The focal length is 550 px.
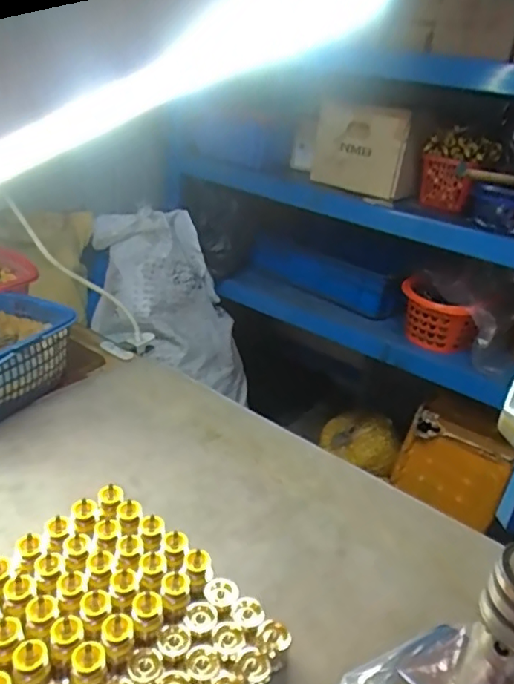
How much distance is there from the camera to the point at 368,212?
1.23 meters

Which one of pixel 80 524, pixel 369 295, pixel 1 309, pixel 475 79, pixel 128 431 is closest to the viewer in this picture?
pixel 80 524

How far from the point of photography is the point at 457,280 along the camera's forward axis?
1181mm

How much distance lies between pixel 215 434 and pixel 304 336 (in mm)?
1050

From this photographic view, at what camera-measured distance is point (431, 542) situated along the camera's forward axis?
64.0 centimetres

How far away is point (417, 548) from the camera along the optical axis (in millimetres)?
636

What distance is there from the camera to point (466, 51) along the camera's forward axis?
1059 millimetres

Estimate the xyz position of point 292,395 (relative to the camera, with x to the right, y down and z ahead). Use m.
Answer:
(0.127, 0.191, 1.968)

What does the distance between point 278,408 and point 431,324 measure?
0.89 meters

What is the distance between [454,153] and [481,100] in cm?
21.0

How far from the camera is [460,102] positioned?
1.21 meters

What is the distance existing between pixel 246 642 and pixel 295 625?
7.6 centimetres

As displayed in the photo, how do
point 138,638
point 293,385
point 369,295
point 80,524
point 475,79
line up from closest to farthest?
point 138,638 < point 80,524 < point 475,79 < point 369,295 < point 293,385

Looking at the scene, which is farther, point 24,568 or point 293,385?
point 293,385

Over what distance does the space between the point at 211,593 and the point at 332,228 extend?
1.00 metres

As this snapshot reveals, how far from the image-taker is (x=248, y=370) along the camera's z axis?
73.91 inches

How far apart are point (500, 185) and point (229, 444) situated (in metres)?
0.75

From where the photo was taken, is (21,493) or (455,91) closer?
(21,493)

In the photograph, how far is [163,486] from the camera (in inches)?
26.83

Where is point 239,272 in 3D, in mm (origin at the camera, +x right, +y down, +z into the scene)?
(-45, -180, 1421)

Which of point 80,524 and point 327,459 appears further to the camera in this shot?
point 327,459

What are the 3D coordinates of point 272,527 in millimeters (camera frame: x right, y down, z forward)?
(19, 217, 640)

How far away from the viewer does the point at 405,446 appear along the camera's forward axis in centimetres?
130.6
